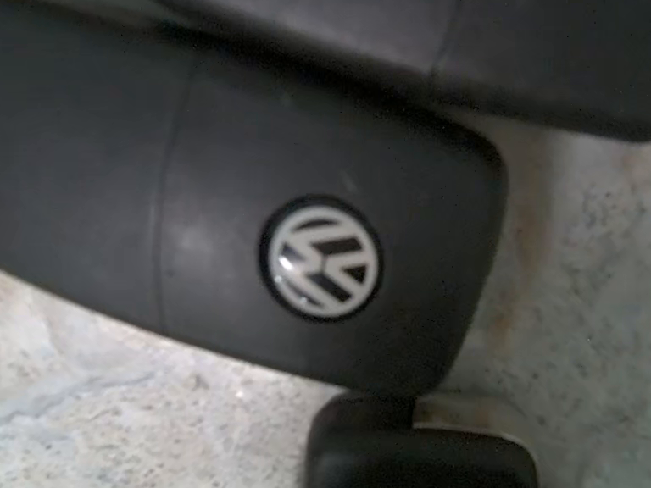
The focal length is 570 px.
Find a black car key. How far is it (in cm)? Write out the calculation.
Position in the image: (268, 215)
Opposite edges: (157, 332), (243, 52)
Apparent span = √((243 − 157)² + (332 − 52)²) = 293 px
Actual span ≈ 3.4 cm
Distance = focal length × actual span / apparent span = 570 × 3.4 / 293 = 6.6 cm
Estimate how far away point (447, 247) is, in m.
0.072
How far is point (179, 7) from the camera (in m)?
0.065
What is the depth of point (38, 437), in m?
0.095
